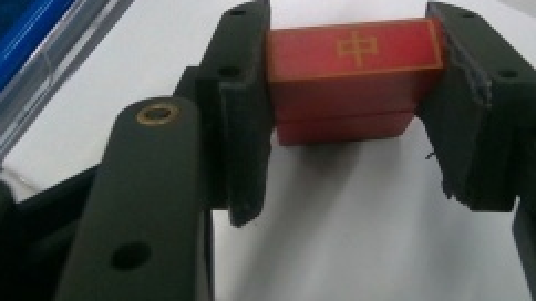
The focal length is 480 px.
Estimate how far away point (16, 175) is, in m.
0.120
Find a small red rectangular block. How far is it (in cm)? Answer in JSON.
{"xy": [355, 76], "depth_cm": 9.2}
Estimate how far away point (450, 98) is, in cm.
9.3
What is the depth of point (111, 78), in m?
0.130
